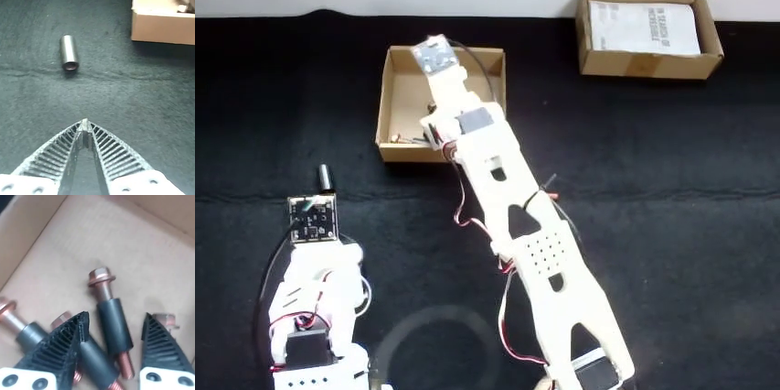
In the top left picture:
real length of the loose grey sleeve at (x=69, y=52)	4 cm
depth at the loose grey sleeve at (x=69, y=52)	18 cm
